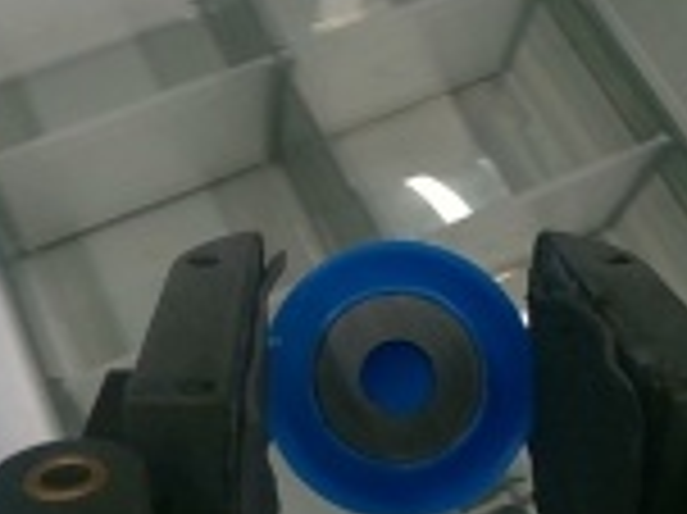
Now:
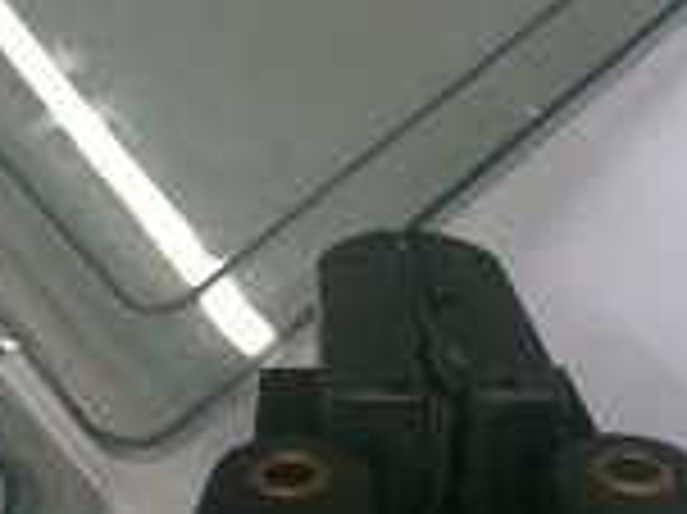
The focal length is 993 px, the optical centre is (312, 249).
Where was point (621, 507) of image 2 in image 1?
on the gripper
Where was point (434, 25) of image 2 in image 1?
out of view
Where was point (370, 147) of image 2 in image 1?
out of view
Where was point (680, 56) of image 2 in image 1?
out of view
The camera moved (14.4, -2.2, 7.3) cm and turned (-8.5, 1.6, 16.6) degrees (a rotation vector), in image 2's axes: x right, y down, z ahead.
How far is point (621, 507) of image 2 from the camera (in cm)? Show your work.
In image 1: it moves with the camera, so can't triangulate
Depth ≈ 6.7 cm
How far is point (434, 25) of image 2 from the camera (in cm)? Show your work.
In image 1: out of view, so can't triangulate
Depth ≈ 15.3 cm
